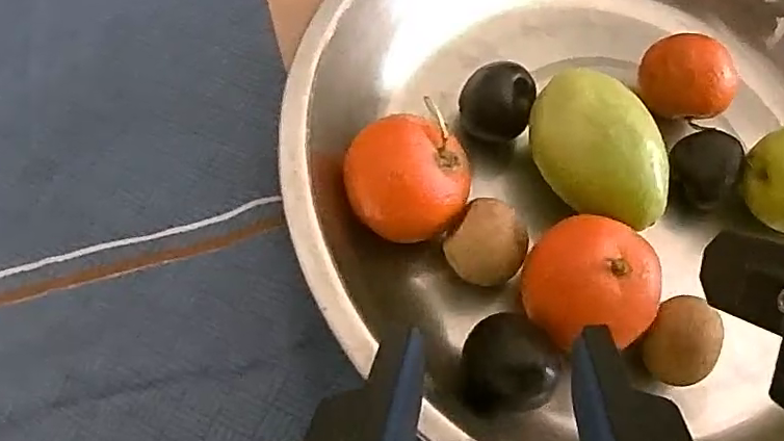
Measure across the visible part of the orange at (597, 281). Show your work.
True size ≈ 3.9 cm
Opposite edges: (519, 281), (661, 281)
Size in the image = 661 - 519 = 142 px
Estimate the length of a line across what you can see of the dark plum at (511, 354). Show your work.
True size ≈ 2.6 cm
Opposite edges: (510, 312), (513, 412)
Size in the image = √((513 - 510)² + (412 - 312)²) = 100 px
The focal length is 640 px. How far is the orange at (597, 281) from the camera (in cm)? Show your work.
Depth = focal length · true size / size in the image = 640 · 3.9 / 142 = 17.6 cm
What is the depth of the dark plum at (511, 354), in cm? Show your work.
Depth = focal length · true size / size in the image = 640 · 2.6 / 100 = 16.6 cm
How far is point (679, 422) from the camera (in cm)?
8.9
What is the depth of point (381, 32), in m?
0.208
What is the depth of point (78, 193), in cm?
17.1
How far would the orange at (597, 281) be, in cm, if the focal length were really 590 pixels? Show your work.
Depth = focal length · true size / size in the image = 590 · 3.9 / 142 = 16.2 cm
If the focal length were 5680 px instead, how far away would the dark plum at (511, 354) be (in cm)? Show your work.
Depth = focal length · true size / size in the image = 5680 · 2.6 / 100 = 147.7 cm
